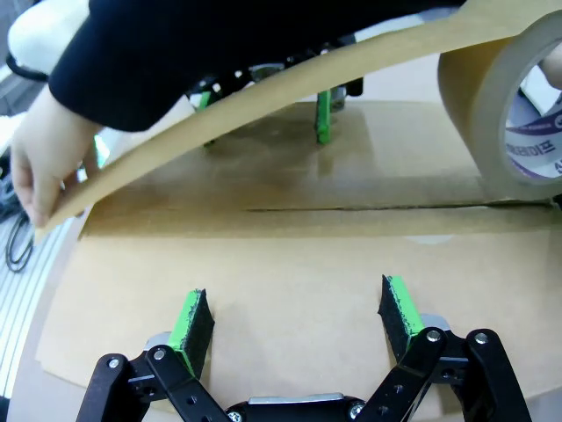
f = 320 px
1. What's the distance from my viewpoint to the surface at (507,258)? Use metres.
0.148 metres
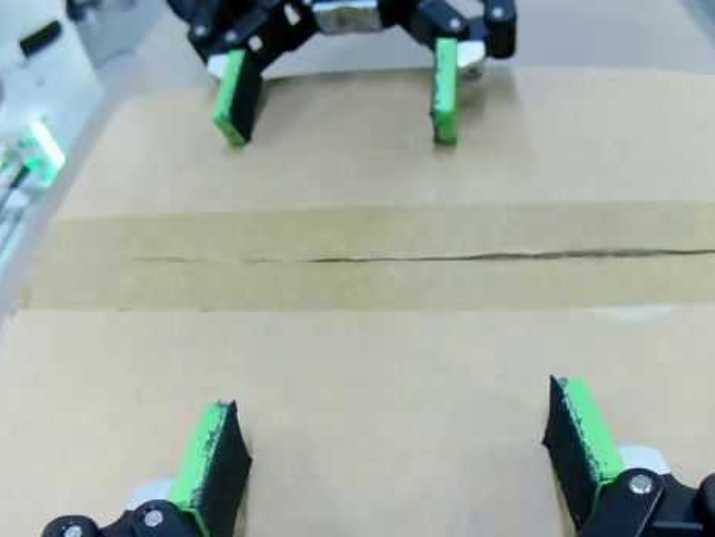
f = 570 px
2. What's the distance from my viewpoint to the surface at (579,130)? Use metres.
0.224 metres
